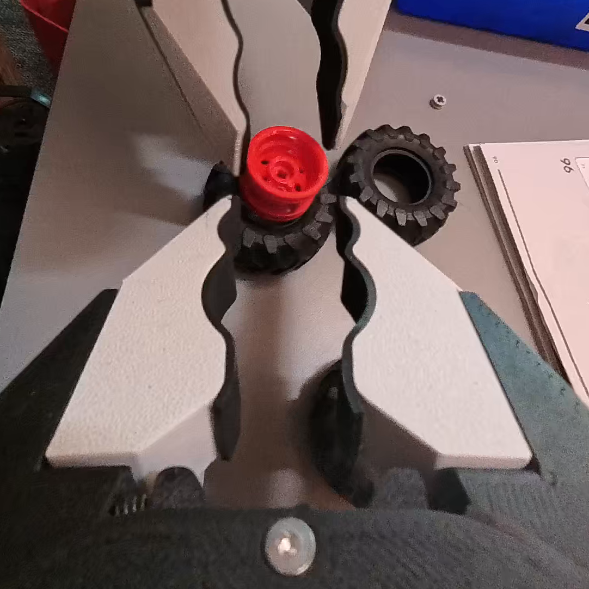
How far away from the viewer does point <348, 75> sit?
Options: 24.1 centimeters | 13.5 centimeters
13.5 centimeters
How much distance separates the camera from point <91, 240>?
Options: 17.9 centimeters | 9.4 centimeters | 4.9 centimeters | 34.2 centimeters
17.9 centimeters
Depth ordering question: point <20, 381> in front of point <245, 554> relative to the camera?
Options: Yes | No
No
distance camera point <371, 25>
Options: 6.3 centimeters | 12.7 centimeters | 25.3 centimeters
12.7 centimeters
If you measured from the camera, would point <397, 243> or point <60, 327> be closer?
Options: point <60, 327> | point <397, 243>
point <397, 243>
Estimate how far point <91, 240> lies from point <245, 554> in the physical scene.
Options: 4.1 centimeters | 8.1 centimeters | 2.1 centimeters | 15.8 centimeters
15.8 centimeters
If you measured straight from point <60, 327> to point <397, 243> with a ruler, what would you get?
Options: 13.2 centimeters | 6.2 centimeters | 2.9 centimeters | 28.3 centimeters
13.2 centimeters
